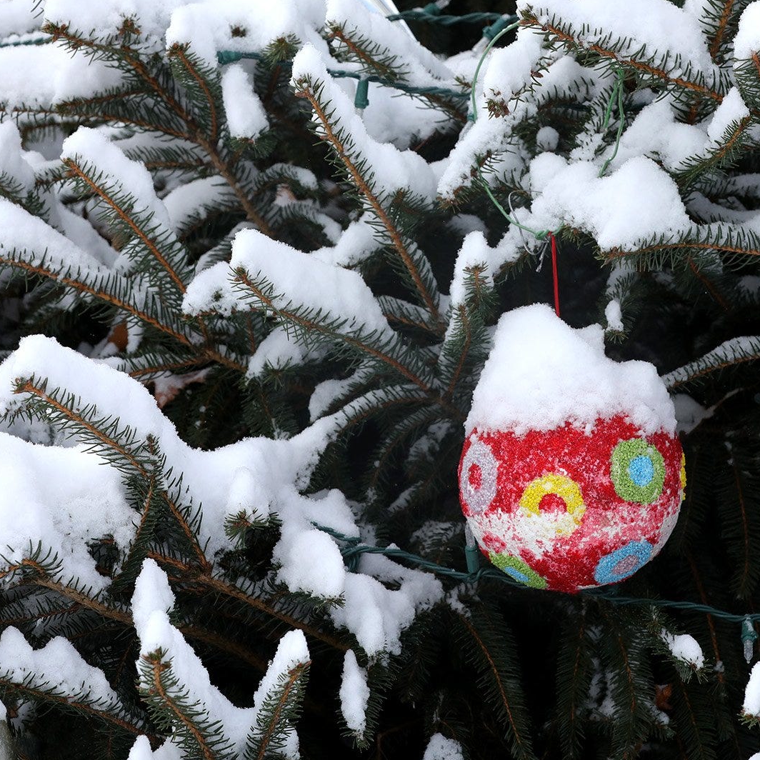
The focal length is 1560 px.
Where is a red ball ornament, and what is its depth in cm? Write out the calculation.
Position in the image: (569, 456)
Edges: (541, 308), (592, 585)
Apparent span = sqrt((592 - 541)^2 + (585 - 308)^2) = 282 px
Real span ≈ 10.5 cm
Distance = focal length * real span / apparent span = 1560 * 10.5 / 282 = 58.1 cm
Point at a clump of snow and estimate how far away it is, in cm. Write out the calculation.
Position in the image: (562, 379)
Edges: (483, 366), (669, 398)
Apparent span = sqrt((669 - 483)^2 + (398 - 366)^2) = 189 px
Real span ≈ 7.1 cm
Distance = focal length * real span / apparent span = 1560 * 7.1 / 189 = 58.6 cm
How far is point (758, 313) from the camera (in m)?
0.70
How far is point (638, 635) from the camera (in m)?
0.64
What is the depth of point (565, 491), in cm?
56.4
